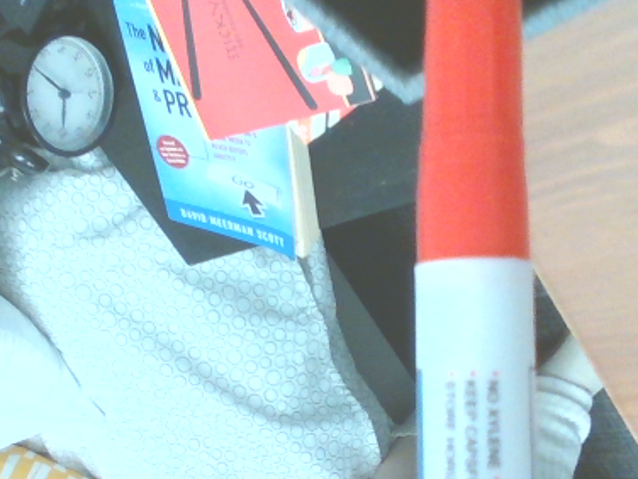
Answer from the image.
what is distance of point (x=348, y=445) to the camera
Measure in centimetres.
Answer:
112.9 cm or so.
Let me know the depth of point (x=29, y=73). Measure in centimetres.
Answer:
Close to 79.2 cm.
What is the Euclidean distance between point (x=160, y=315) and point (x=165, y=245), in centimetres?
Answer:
roughly 8.5 cm
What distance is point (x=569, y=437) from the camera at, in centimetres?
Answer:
Maybe 143.6 cm.
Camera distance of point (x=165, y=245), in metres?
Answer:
Maybe 1.022 m.
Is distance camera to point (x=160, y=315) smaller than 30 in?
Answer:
nope
